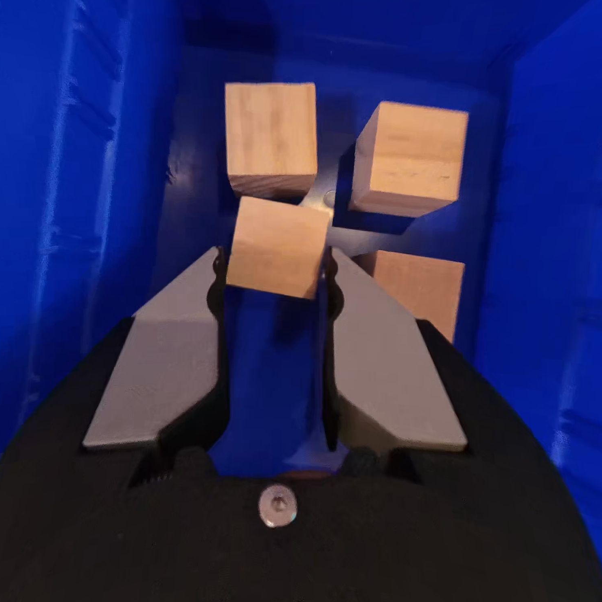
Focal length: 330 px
> Let me know the depth of the spot at pixel (131,232). Give it in millimeters.
In camera coordinates, the spot at pixel (131,232) has a depth of 141 mm.
> Please report the distance between the lens and the spot at pixel (340,30). Give it in millimeters.
The depth of the spot at pixel (340,30) is 166 mm.
> How far into the scene is the spot at pixel (301,226), counting from the camera? Give it in millimeters.
The spot at pixel (301,226) has a depth from the camera of 137 mm.
> How far from the spot at pixel (595,387) is the spot at pixel (301,226)? Give it in millimeters.
The straight-line distance between the spot at pixel (301,226) and the spot at pixel (595,387) is 128 mm.
> For this image, determine the depth of the spot at pixel (271,45). Give it in millimeters.
The spot at pixel (271,45) lies at roughly 169 mm from the camera.
> how far away is the spot at pixel (595,387) from the camera in this shot
Give it in millimeters.
In camera coordinates, the spot at pixel (595,387) has a depth of 136 mm.
